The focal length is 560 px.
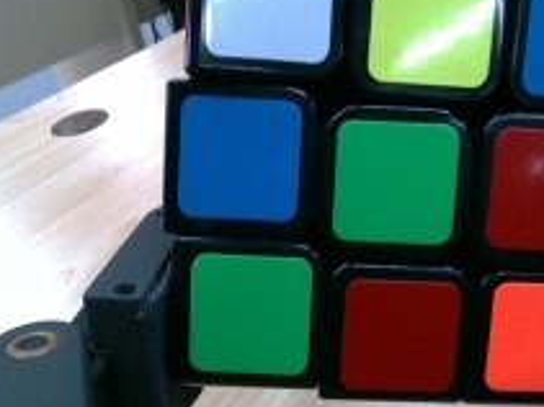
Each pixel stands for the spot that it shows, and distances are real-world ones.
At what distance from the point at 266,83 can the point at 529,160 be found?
3.7 centimetres

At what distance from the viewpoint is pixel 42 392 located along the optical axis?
0.062m

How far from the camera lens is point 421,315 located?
0.076 metres

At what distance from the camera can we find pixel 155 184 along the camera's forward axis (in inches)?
15.02

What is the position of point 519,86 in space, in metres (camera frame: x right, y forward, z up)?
(0.033, 0.073, 0.016)

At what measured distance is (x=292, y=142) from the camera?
0.075 meters

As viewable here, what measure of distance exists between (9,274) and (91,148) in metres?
0.147

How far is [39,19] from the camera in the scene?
5.513 feet

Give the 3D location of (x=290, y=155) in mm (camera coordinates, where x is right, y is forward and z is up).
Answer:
(3, 75, 6)

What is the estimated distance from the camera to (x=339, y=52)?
0.073m

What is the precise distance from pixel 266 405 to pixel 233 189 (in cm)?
16.5

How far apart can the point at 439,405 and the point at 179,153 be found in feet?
0.560

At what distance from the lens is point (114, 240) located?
1.097 ft

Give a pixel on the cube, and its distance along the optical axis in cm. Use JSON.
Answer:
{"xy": [406, 173], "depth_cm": 7.4}

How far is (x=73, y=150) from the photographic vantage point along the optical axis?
450mm
